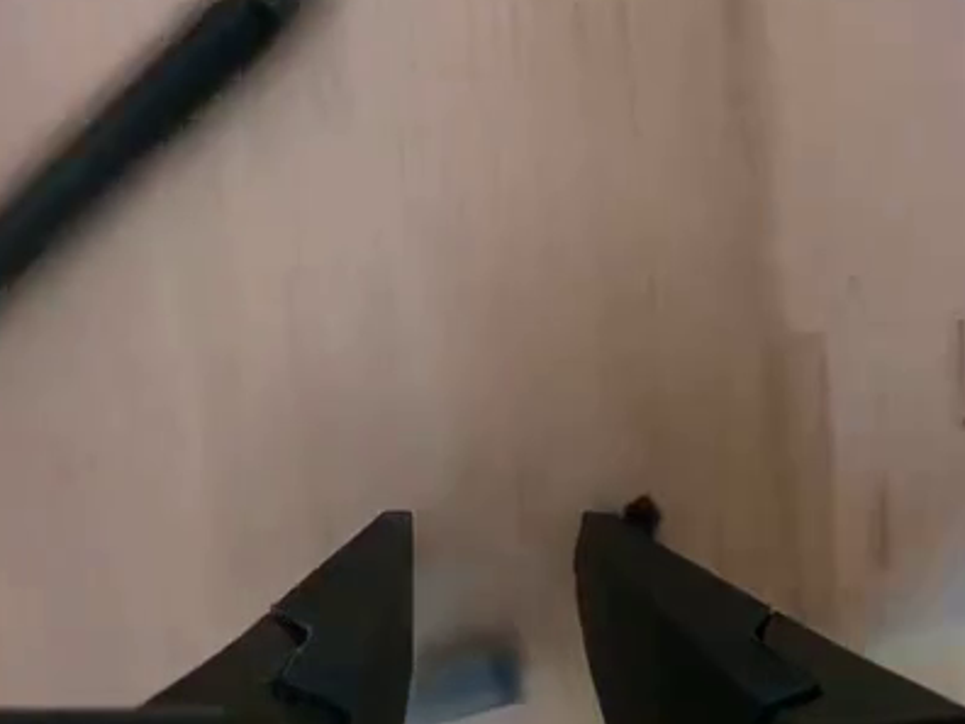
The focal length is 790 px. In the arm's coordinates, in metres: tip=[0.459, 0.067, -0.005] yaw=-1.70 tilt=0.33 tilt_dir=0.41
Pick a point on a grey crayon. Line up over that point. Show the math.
Grey crayon: pixel (466, 678)
Going straight down, the gripper lands at: (505, 542)
Offset right in the picture ≈ -0.005 m
Offset up in the picture ≈ -0.019 m
Picture right, in the arm's axes = (cos(yaw), sin(yaw)) = (cos(-1.70), sin(-1.70)) = (-0.129, -0.992)
Picture up, in the arm's axes = (-sin(yaw), cos(yaw)) = (0.992, -0.129)
Move = offset right × picture right + offset up × picture up = -0.005 × (-0.129, -0.992) + (-0.019) × (0.992, -0.129) = (-0.018, 0.007) m
New position = tip + move = (0.459, 0.067) + (-0.018, 0.007) = (0.441, 0.074) m
Length of the move = √((-0.018)² + 0.007²) = 0.019 m
Lined up to begin with (within 0.02 m)? 0.019 < 0.02, so yes
